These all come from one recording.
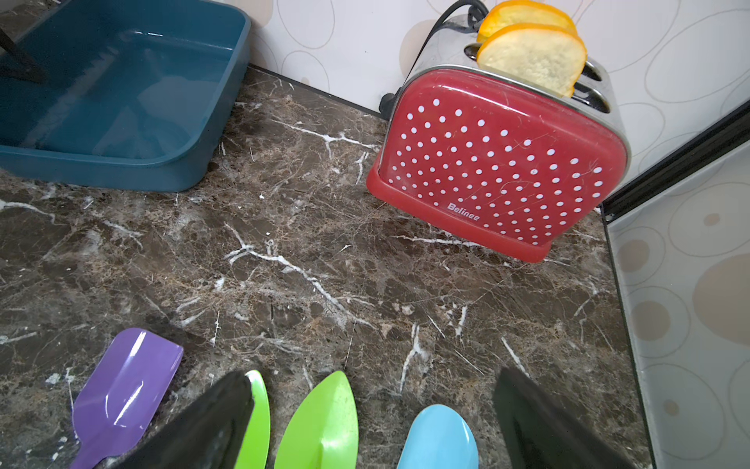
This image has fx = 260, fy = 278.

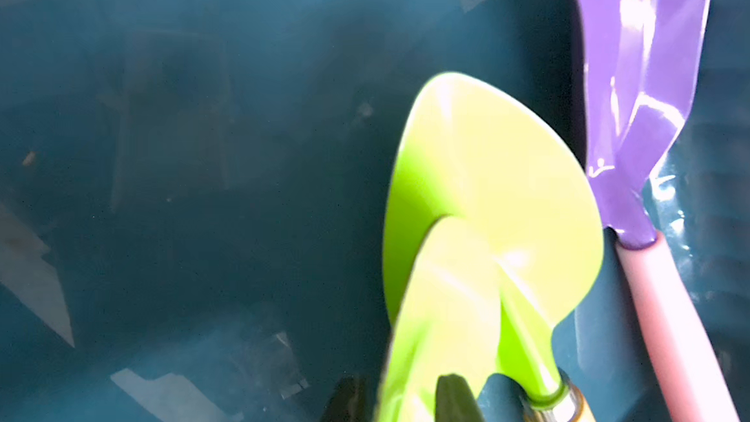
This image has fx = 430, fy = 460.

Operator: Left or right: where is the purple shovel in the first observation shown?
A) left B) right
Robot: A
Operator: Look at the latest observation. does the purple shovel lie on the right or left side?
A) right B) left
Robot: A
